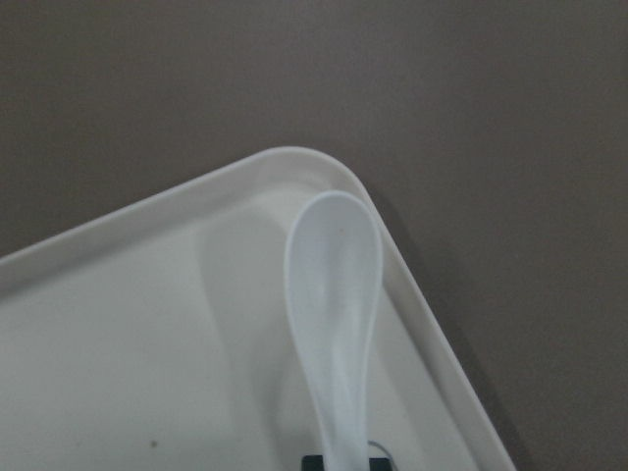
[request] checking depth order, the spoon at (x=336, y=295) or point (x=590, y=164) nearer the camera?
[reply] The spoon at (x=336, y=295), by the look of it.
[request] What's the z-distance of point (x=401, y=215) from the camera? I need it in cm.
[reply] Close to 20.6 cm.
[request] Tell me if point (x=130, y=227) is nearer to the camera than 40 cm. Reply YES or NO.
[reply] YES
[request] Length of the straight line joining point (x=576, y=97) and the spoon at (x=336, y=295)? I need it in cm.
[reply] 16.3 cm or so.
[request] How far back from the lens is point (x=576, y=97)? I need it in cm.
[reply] I'd estimate 23.2 cm.
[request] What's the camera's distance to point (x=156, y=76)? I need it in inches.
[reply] 8.4 in or so.
